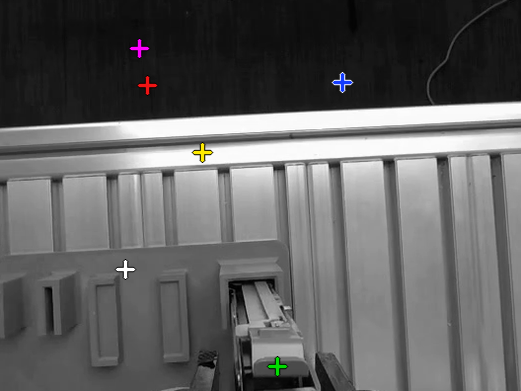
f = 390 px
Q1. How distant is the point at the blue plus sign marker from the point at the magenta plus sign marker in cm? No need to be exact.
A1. 59

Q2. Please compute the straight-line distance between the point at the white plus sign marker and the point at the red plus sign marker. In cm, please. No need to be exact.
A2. 94

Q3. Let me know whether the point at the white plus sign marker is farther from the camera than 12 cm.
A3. yes

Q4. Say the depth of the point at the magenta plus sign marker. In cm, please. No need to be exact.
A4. 110

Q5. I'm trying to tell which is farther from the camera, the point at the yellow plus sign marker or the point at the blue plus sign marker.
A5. point at the blue plus sign marker

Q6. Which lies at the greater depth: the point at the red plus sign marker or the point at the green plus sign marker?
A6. point at the red plus sign marker

